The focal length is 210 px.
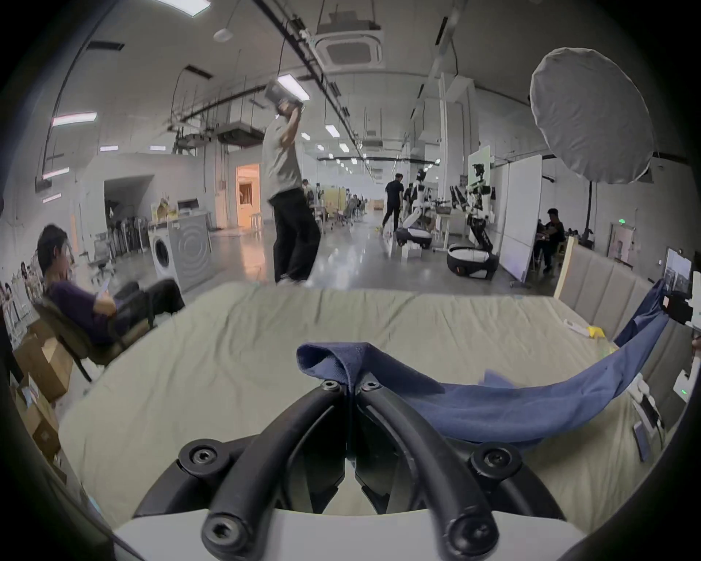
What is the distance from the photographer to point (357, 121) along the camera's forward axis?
6.033m

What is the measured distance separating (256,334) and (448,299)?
32.12 inches

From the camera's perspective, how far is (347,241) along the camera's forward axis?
4399 millimetres

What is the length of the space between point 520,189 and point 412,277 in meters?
2.138

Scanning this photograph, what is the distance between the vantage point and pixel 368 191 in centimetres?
646.6

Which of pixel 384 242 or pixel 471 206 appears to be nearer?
pixel 471 206

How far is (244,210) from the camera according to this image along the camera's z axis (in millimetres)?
6321

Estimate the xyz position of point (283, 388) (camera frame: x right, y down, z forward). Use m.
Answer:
(-0.160, 0.257, 0.439)

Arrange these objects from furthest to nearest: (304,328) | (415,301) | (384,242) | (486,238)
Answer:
(384,242), (486,238), (415,301), (304,328)

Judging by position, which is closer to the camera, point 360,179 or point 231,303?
point 231,303

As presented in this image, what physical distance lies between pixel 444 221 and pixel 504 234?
153.7 cm

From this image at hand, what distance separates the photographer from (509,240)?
2583 mm

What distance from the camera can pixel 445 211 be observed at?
3504 millimetres

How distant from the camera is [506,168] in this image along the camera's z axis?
8.079 ft

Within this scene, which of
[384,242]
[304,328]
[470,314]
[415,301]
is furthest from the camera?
[384,242]

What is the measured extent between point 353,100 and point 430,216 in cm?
498.5

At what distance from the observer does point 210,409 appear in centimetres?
34.5

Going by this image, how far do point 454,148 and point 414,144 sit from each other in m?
1.926

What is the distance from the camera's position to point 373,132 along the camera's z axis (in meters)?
6.276

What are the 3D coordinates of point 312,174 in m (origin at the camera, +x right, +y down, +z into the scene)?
(-1.323, -3.704, 6.551)

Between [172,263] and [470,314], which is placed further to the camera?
[172,263]

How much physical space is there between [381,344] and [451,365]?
0.221 m

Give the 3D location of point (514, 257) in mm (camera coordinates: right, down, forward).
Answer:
(2408, -349, 2441)
